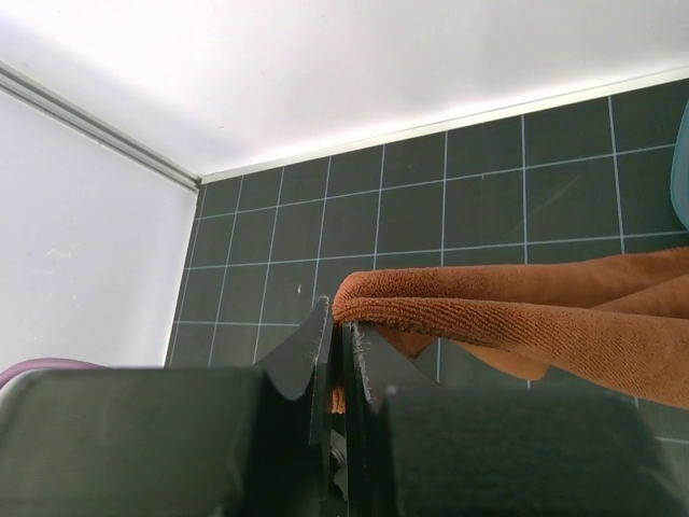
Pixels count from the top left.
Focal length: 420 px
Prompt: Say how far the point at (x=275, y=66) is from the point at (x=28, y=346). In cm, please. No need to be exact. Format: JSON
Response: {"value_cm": 58}

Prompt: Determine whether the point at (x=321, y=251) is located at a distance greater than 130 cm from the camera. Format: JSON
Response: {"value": false}

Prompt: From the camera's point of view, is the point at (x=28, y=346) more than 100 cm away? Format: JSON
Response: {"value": false}

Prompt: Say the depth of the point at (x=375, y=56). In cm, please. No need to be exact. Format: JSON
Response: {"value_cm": 55}

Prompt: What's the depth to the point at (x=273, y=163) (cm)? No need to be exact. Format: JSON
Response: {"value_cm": 81}

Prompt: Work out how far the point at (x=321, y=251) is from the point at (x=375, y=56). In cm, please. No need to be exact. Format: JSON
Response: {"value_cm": 30}

